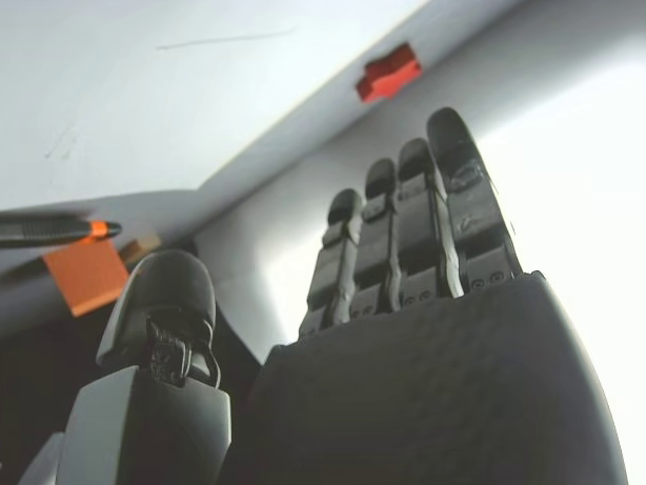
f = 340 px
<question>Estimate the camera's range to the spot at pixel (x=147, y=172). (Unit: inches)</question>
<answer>The distance between the lens and the spot at pixel (x=147, y=172) is 11.1 inches.</answer>
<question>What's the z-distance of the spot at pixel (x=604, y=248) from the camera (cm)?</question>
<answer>The z-distance from the camera to the spot at pixel (x=604, y=248) is 37.5 centimeters.</answer>
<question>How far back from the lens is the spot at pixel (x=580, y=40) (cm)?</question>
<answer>The camera is separated from the spot at pixel (x=580, y=40) by 36.3 centimeters.</answer>
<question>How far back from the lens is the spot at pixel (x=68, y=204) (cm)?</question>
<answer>The spot at pixel (x=68, y=204) appears at a camera distance of 26.6 centimeters.</answer>
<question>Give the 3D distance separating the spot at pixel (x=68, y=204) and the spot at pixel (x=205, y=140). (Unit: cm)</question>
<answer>The direct distance between the spot at pixel (x=68, y=204) and the spot at pixel (x=205, y=140) works out to 10.9 centimeters.</answer>
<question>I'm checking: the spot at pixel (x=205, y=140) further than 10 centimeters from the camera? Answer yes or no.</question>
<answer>yes</answer>
